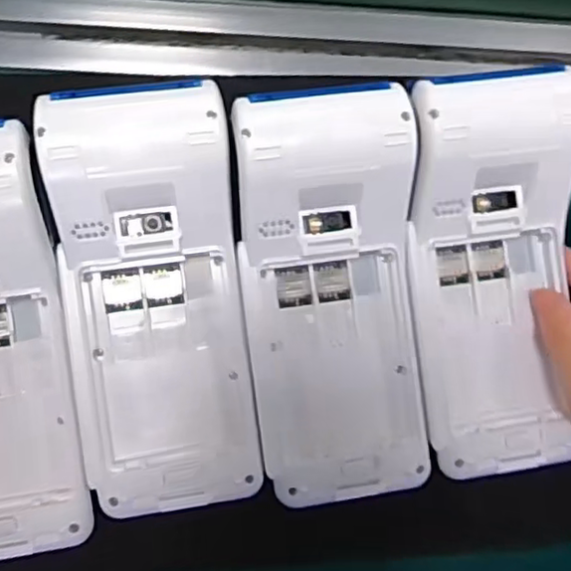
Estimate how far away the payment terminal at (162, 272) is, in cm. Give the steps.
Edges: (126, 85), (171, 509)
True span ≈ 18.8 cm
Apparent span = √((171 − 126)² + (509 − 85)²) = 426 px
Focal length ≈ 650 px
Depth = focal length × true span / apparent span = 650 × 18.8 / 426 = 28.7 cm
